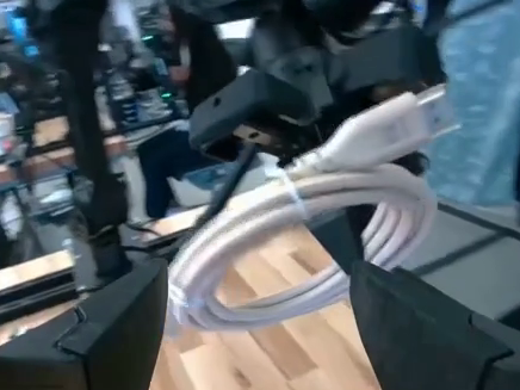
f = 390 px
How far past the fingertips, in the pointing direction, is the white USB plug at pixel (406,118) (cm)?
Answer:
5.6 cm
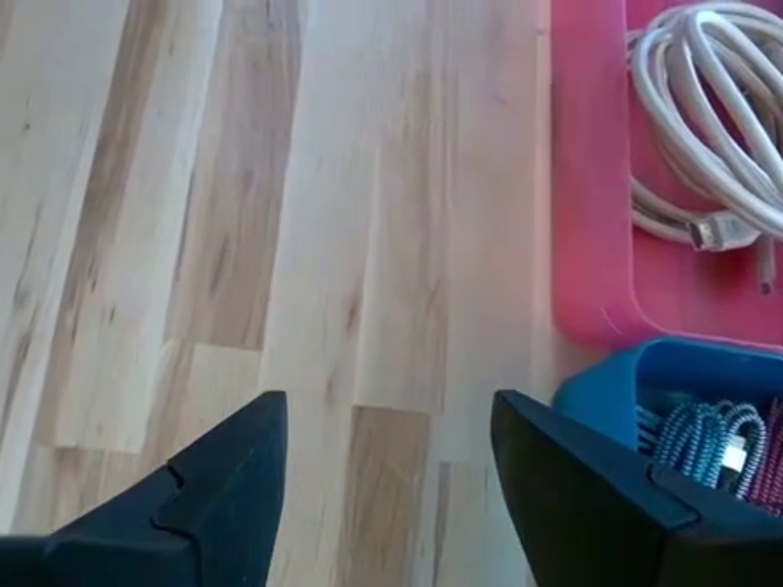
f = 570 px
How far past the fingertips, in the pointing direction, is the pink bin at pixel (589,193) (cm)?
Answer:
18.0 cm
